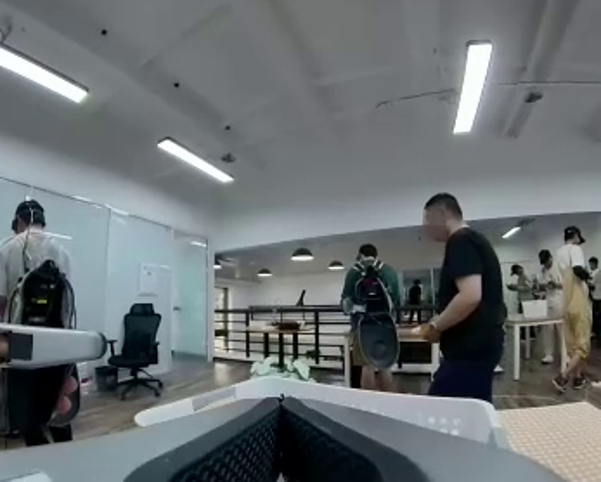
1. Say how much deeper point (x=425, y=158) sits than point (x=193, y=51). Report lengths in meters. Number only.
1.34
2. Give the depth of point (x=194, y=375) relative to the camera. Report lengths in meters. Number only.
3.30
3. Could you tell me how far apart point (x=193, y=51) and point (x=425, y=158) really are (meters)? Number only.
3.36
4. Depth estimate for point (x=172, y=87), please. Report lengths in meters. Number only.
2.78
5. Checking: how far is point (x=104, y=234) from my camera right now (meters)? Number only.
2.86
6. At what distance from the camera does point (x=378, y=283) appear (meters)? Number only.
2.00
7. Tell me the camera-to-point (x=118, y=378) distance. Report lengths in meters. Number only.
2.49
